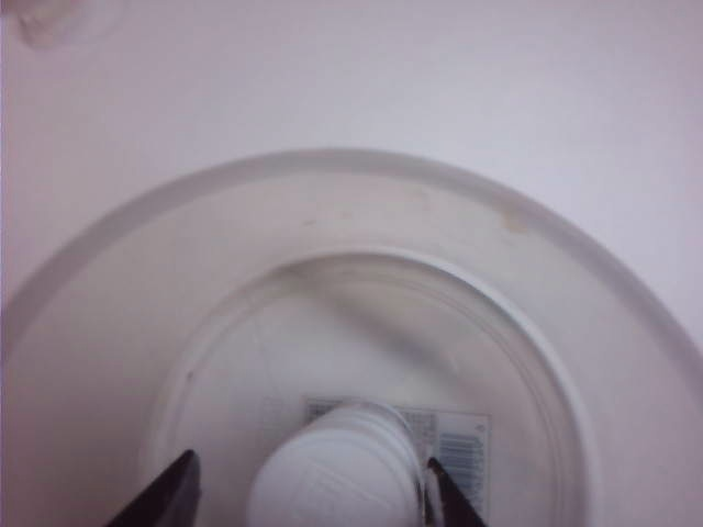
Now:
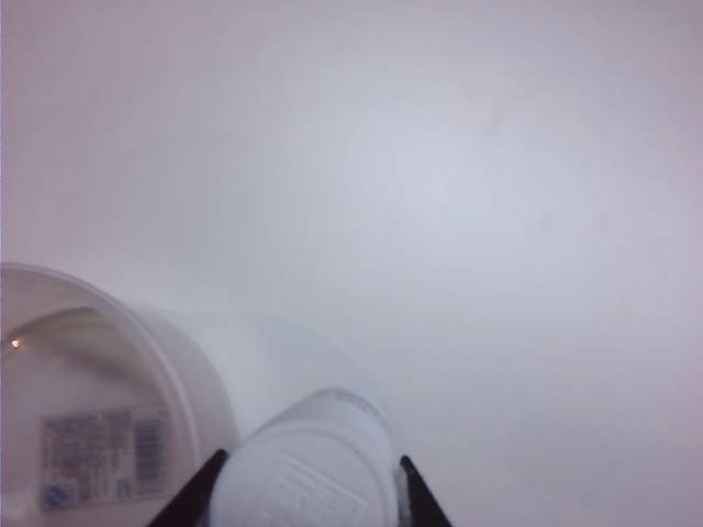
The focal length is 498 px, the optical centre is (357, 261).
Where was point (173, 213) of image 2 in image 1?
[519, 138]
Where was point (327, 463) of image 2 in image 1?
moved
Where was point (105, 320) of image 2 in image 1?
[409, 276]
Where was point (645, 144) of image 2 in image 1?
out of view
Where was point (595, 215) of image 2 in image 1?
out of view
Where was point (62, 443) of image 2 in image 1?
hidden
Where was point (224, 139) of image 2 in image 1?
[607, 40]
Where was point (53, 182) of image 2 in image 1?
[350, 75]
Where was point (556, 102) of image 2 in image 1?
out of view
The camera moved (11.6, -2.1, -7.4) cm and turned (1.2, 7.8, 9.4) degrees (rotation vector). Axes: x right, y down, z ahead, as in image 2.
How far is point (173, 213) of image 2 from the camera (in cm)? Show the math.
Match in image 1: (519, 138)
Lens distortion: small
Without the rotation = (519, 138) rotated by (-1.2, -7.8, -9.4) degrees = (426, 134)
Parallax in x = 426 - 173 = 253 px
Pixels from centre = 426 - 357 = 69 px
Depth = (focal length × move right - pixels from centre × move ahead) / parallax = (498 × 11.6 - 69 × (-7.4)) / 253 = (5776.8 - (-510.6)) / 253 = 6287.4 / 253 = 24.9 cm
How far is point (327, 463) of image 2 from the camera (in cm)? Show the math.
Match in image 1: it moved, so can't triangulate
Depth ≈ 9.6 cm
